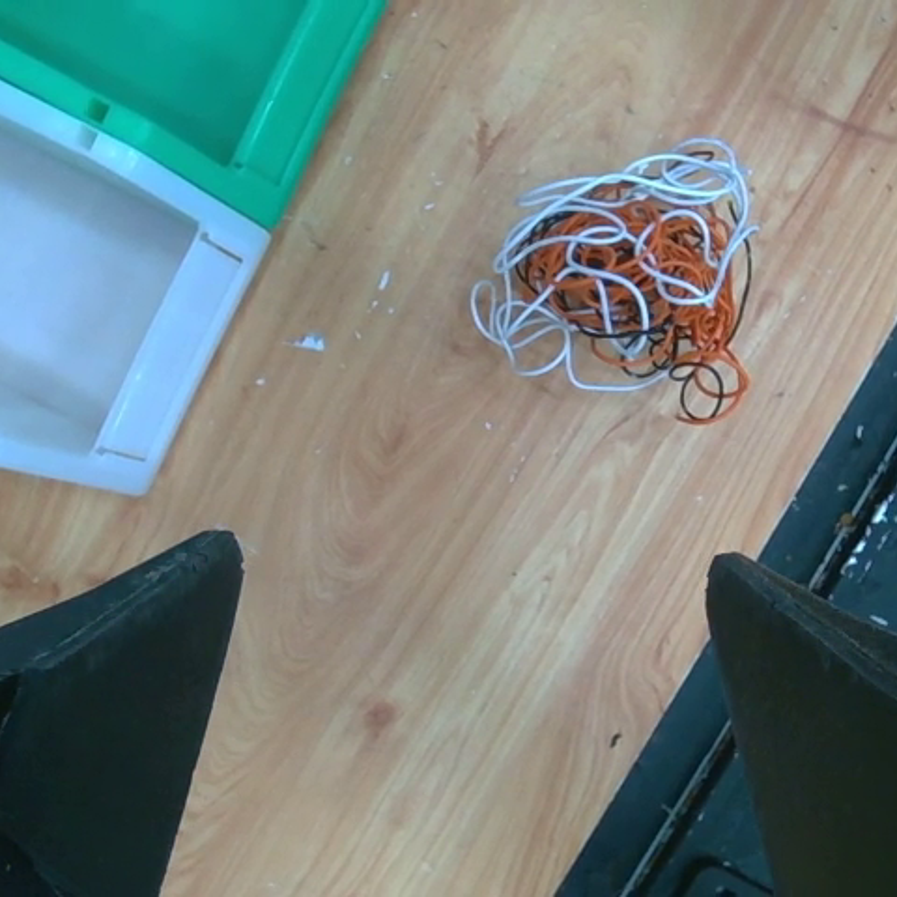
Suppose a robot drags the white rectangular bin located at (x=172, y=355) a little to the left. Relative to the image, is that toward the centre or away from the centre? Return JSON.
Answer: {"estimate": "away from the centre"}
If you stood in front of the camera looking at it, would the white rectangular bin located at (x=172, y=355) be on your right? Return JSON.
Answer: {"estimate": "yes"}
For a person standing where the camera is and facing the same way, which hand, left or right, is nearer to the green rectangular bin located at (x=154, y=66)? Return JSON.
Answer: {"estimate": "left"}
